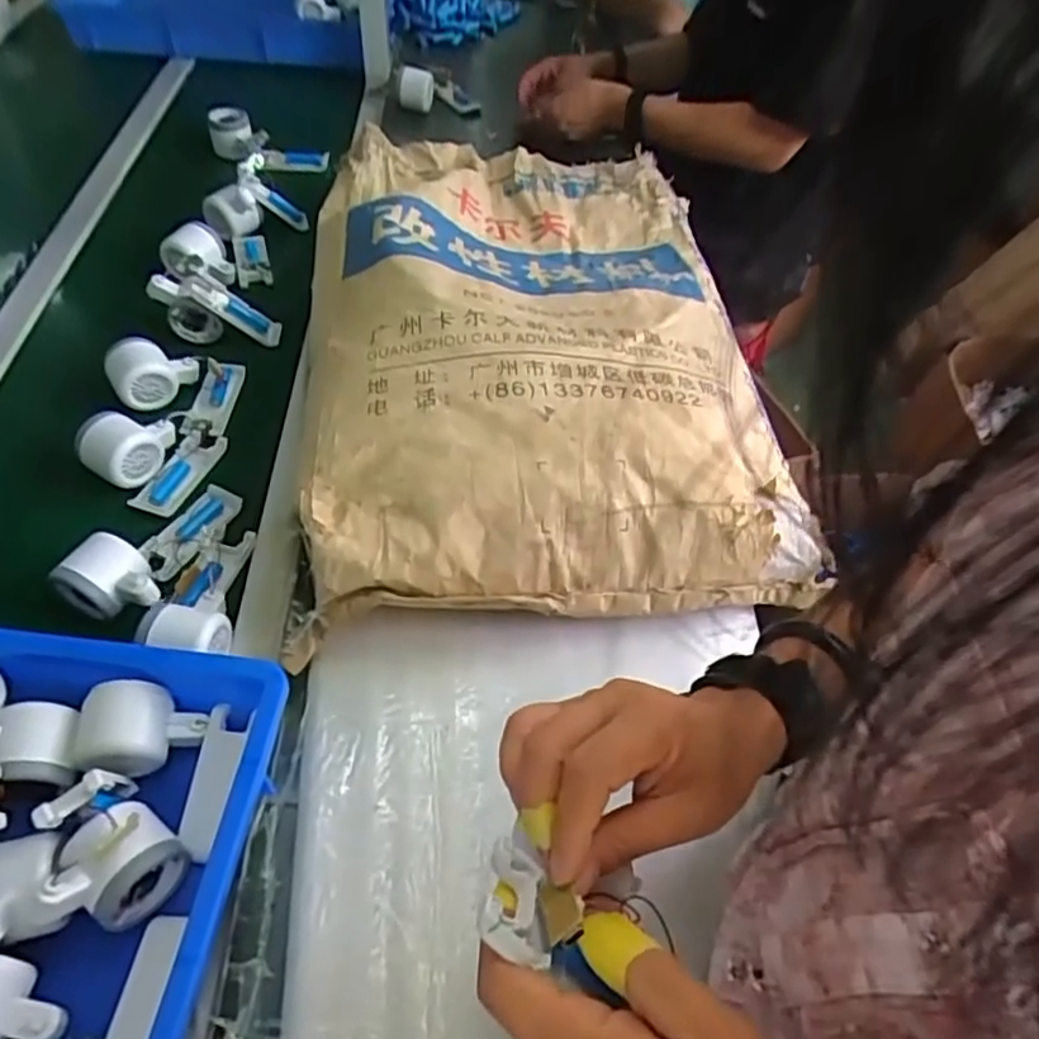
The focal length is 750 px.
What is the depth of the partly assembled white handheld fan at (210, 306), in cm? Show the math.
Edges: (150, 277), (277, 346)
Actual span ~ 16.1 cm
Apparent span = sqrt((277 - 150)**2 + (346 - 277)**2) = 145 px
Distance from the camera = focal length * actual span / apparent span = 750 * 16.1 / 145 = 83.3 cm
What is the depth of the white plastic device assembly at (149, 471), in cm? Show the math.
Edges: (93, 416), (189, 497)
Actual span ~ 11.9 cm
Apparent span = sqrt((189 - 93)**2 + (497 - 416)**2) = 126 px
Distance from the camera = focal length * actual span / apparent span = 750 * 11.9 / 126 = 70.8 cm
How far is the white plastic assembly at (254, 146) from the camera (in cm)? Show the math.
Edges: (207, 114), (323, 173)
Actual span ~ 19.3 cm
Apparent span = sqrt((323 - 207)**2 + (173 - 114)**2) = 130 px
Distance from the camera = focal length * actual span / apparent span = 750 * 19.3 / 130 = 111.3 cm
